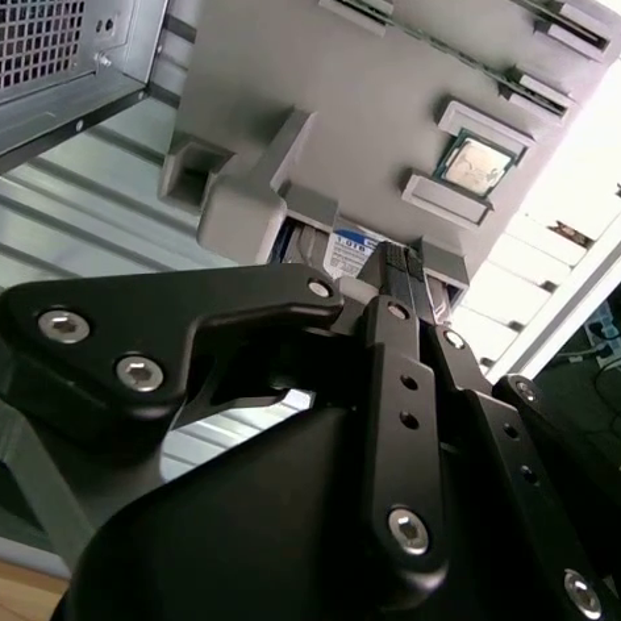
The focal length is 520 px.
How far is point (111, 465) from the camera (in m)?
0.070
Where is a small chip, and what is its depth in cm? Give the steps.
Position in the image: (476, 165)
Endpoints: (451, 155), (501, 178)
Size in the image = sqrt((501 - 451)^2 + (178 - 155)^2) = 55 px
Real size ≈ 3.4 cm
Distance = focal length * real size / size in the image = 520 * 3.4 / 55 = 32.1 cm
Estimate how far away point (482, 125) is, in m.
0.299
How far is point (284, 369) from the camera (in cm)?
11.0
